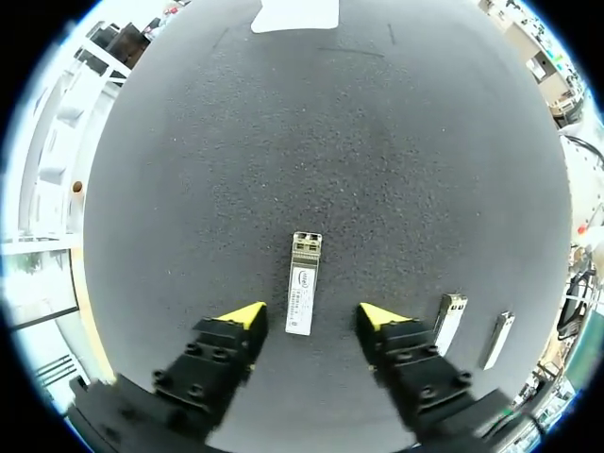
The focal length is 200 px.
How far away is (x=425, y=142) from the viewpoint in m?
0.10

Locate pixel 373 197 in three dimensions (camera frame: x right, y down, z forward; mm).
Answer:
(34, -18, 104)

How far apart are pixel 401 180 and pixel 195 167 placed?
12.9cm

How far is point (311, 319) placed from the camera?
10.6cm

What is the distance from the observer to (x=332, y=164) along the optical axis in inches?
4.14

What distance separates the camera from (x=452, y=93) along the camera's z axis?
0.10 meters

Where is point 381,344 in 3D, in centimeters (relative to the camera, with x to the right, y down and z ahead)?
(2.9, 4.7, 6.9)

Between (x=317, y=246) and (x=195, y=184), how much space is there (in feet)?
0.29

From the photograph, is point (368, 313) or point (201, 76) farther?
point (201, 76)

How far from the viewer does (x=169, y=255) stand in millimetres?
112

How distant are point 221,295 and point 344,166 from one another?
0.11 m

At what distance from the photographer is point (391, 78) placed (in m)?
0.10

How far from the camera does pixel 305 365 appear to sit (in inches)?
4.16

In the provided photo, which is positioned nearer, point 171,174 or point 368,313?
point 368,313

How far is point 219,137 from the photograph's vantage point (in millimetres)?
110

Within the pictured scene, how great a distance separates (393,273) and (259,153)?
0.339 ft

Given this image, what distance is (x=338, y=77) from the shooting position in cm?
10.5

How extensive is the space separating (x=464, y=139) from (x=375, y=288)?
12.3 centimetres

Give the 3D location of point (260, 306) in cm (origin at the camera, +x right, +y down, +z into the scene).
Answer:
(-2.8, 4.1, 10.0)

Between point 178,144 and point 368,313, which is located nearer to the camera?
point 368,313

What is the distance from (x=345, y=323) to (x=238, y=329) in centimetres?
6.0
